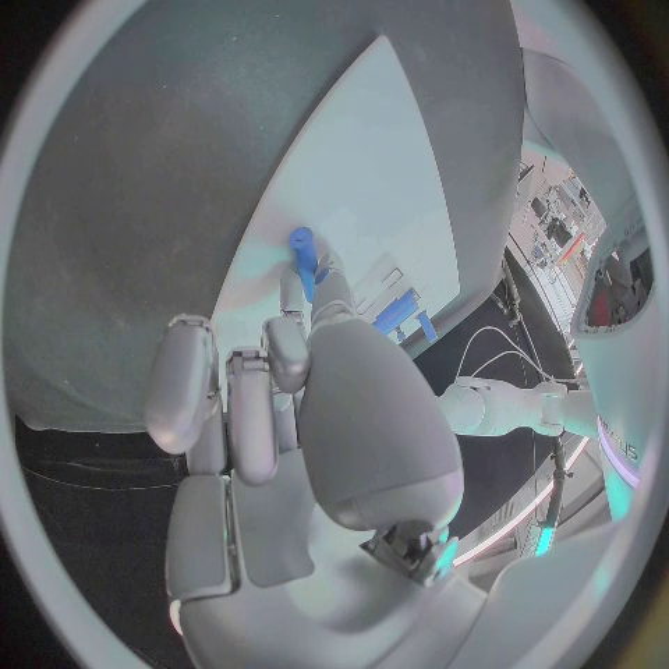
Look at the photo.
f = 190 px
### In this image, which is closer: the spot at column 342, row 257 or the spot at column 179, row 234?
the spot at column 179, row 234

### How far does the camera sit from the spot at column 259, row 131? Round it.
0.06 m

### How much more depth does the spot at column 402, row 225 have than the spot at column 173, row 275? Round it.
0.04 m

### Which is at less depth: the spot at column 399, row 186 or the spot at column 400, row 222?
the spot at column 399, row 186

